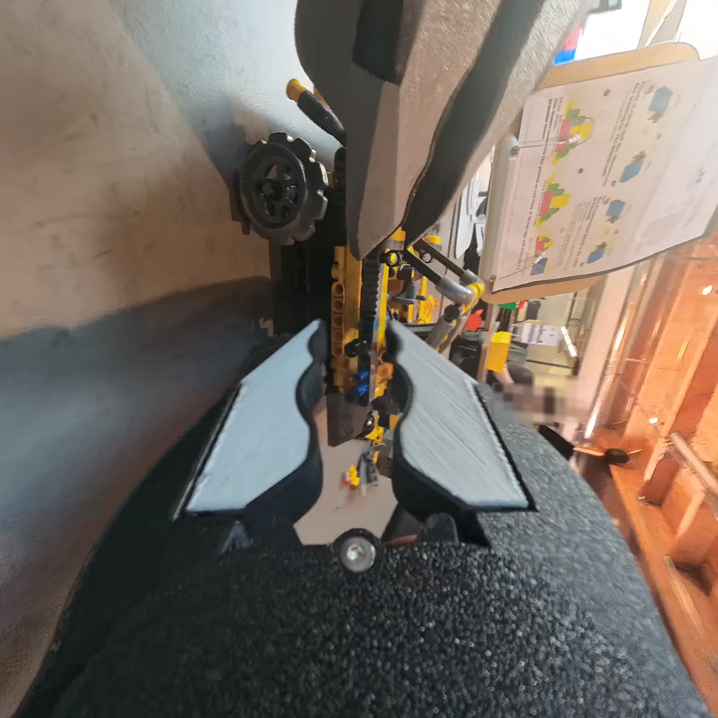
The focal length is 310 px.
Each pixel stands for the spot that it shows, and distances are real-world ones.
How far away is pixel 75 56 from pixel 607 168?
591 mm

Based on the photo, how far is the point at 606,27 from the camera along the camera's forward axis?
3.590 m

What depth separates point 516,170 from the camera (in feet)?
1.402

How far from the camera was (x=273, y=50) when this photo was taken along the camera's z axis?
13.2cm

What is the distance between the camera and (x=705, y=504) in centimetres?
369.5

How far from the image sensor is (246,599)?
4.7cm

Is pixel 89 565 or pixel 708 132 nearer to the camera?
pixel 89 565

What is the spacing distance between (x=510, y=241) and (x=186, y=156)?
0.512 m

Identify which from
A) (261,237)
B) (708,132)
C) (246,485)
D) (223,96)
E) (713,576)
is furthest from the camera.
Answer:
(713,576)

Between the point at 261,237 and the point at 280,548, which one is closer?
the point at 280,548

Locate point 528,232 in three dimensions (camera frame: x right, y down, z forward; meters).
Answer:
(0.273, -0.204, 0.495)

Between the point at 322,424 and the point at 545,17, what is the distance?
0.226 metres

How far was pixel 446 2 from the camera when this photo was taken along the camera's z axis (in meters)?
0.061

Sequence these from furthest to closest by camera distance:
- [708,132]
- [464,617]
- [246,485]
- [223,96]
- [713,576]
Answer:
[713,576] > [708,132] > [223,96] > [246,485] > [464,617]

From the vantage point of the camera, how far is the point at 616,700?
0.039 m

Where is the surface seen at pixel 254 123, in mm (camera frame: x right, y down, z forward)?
(-44, -100, 131)

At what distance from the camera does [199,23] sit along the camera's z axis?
103 mm

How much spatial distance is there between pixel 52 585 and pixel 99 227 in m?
0.112

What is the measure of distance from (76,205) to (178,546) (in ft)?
0.307

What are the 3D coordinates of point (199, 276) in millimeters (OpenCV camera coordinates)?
(-63, -33, 123)

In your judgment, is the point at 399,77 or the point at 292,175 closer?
the point at 399,77

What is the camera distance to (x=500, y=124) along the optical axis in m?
0.104

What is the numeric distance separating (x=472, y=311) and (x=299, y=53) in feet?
6.735
